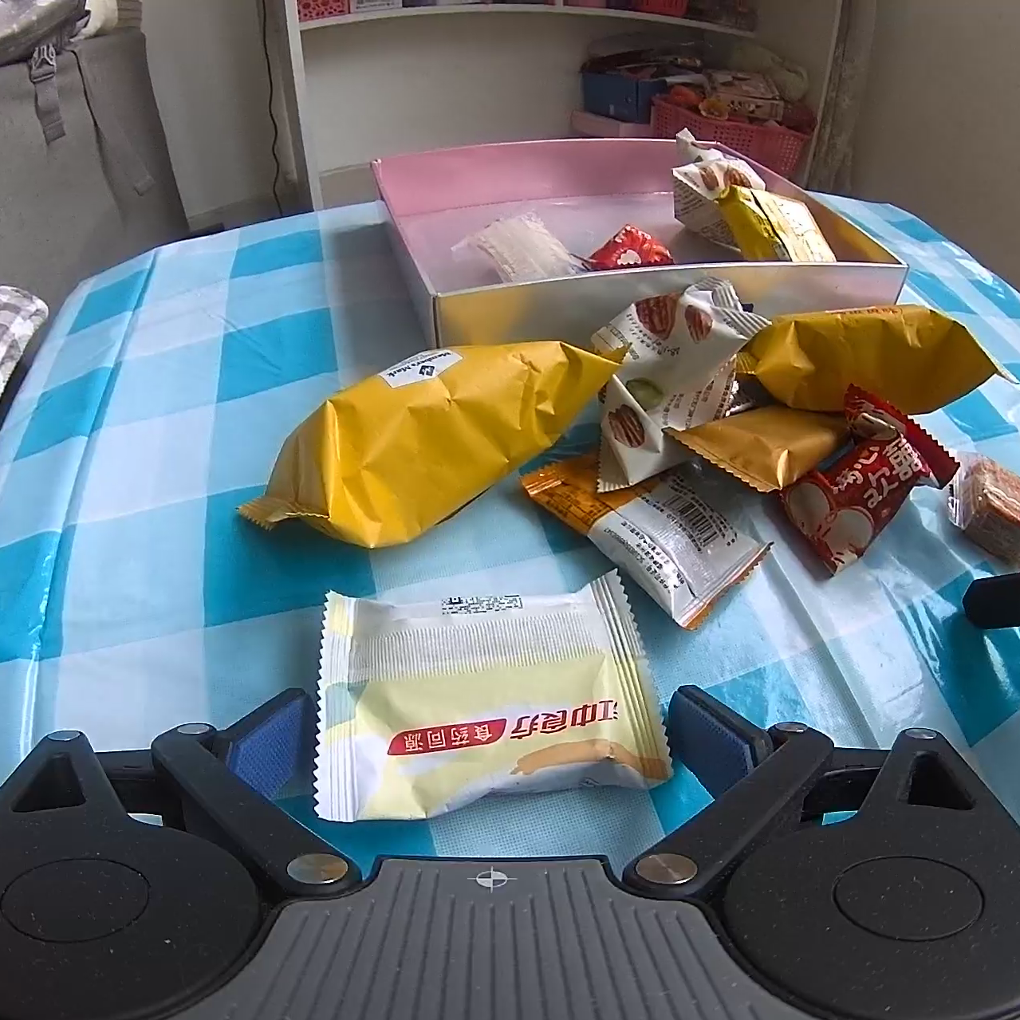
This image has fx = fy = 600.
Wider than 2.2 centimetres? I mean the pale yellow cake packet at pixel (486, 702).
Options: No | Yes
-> Yes
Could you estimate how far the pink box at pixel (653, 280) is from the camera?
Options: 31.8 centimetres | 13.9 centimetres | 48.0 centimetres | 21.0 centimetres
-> 21.0 centimetres
